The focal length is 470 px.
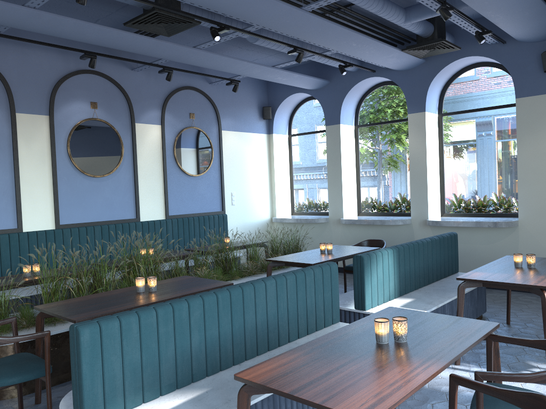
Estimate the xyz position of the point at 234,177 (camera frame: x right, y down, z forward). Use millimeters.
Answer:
(-716, -516, 8878)

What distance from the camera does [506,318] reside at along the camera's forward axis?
5.14 meters

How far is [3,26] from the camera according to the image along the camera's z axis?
17.1ft

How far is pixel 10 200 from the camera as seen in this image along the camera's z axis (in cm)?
599

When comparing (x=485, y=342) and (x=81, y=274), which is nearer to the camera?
(x=81, y=274)

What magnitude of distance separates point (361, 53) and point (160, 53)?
269 cm

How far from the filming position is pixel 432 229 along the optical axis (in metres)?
7.40

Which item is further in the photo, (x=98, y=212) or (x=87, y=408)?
(x=98, y=212)

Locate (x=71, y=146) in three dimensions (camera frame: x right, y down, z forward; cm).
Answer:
(-280, -80, 657)

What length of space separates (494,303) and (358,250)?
187cm

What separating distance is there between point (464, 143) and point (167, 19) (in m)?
4.90

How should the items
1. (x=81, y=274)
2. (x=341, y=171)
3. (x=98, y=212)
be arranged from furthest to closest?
(x=341, y=171), (x=98, y=212), (x=81, y=274)

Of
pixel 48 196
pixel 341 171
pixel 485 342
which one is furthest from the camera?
pixel 341 171

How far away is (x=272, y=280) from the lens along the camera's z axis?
3.31m

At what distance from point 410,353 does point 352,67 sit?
5.73 m

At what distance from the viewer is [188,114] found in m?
8.09

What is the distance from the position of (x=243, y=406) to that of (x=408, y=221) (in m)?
5.97

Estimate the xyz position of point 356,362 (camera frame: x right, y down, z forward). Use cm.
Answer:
(39, 74, 220)

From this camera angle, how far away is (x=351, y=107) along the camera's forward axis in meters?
8.63

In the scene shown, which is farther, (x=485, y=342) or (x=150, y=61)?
(x=150, y=61)

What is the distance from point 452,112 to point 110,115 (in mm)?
5324

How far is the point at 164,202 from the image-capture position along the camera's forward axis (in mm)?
7710

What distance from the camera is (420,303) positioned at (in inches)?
173
